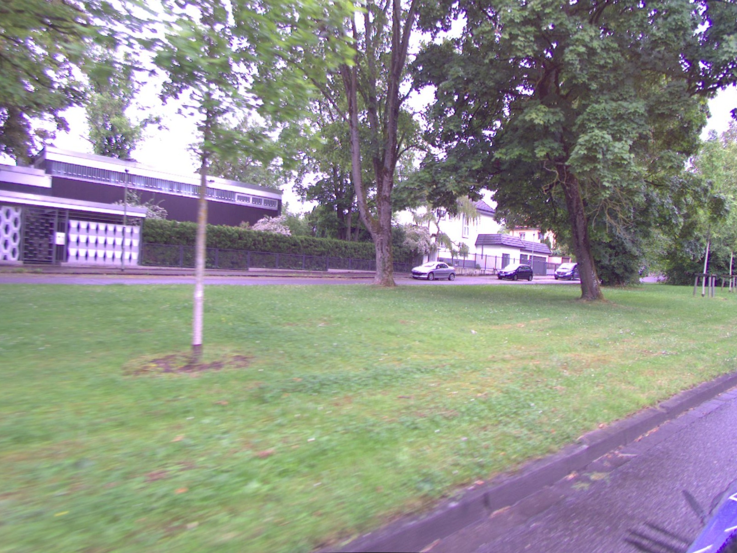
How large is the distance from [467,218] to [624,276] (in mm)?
21365

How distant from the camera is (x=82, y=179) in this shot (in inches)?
1081

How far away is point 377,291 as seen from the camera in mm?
15469

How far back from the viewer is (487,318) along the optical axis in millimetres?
10116

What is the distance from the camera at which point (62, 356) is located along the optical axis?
5149 millimetres

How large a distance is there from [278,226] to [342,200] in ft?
20.8

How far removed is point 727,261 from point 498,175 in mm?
31099

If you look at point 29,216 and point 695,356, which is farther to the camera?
point 29,216

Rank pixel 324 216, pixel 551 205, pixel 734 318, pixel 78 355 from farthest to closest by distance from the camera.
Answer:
pixel 324 216 > pixel 551 205 > pixel 734 318 > pixel 78 355

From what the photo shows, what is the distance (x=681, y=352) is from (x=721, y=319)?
630 cm

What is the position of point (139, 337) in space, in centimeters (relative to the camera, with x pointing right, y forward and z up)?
(-307, 622, -78)

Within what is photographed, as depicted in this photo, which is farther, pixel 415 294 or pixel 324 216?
pixel 324 216

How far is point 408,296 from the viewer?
14.7 m

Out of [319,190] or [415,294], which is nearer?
[415,294]

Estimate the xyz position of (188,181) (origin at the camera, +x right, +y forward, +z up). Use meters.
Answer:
(-12.39, 31.70, 6.29)

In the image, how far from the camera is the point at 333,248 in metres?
33.1

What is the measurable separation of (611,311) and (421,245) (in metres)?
25.5

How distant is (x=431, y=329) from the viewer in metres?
8.04

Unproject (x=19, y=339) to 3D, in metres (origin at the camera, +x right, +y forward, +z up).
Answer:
(-4.30, 5.74, -0.75)

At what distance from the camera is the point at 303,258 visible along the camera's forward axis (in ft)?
103

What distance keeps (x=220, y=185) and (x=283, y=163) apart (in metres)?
29.8

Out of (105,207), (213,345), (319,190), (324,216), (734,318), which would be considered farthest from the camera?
(324,216)

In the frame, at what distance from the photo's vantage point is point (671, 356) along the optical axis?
6931mm
